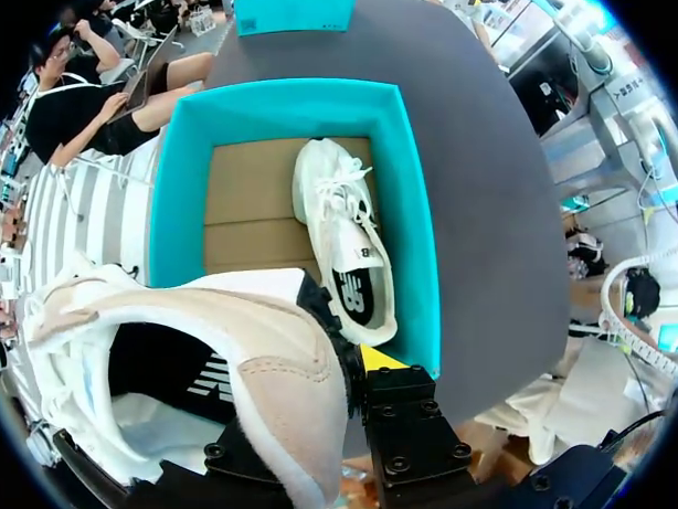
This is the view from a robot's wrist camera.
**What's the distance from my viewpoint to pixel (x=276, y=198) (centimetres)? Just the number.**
34.5

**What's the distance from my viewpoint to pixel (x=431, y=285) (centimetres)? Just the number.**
22.8

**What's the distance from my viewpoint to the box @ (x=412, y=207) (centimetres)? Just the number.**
25.8

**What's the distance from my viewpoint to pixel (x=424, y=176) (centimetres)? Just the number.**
39.7

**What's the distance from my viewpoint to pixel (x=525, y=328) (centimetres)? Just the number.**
40.7

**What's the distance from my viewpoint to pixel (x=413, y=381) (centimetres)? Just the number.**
7.3

